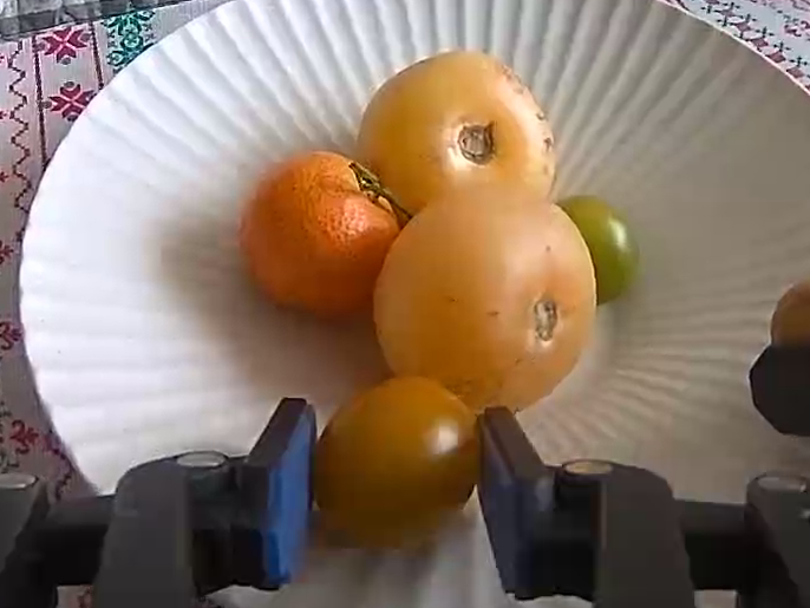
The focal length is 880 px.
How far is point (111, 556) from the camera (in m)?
0.080
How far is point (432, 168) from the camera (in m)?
0.211
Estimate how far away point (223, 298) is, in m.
0.205
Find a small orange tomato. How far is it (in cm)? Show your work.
Location: (397, 462)
Edges: (395, 377), (395, 547)
Apparent size = 547 - 377 = 170 px
Physical size: about 2.9 cm
Distance from the camera = focal length * physical size / apparent size = 880 * 2.9 / 170 = 15.0 cm
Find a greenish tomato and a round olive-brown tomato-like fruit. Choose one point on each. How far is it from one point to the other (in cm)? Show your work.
Greenish tomato: at (613, 228), depth: about 21.4 cm
Round olive-brown tomato-like fruit: at (482, 292), depth: about 17.7 cm
Difference across the image: about 3.9 cm
Depth difference = 21.4 - 17.7 = 3.7 cm
Distance = sqrt(difference across the image^2 + depth difference^2) = sqrt(3.9^2 + 3.7^2) = 5.4 cm
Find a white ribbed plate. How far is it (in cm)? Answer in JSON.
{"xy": [155, 351], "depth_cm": 18.4}
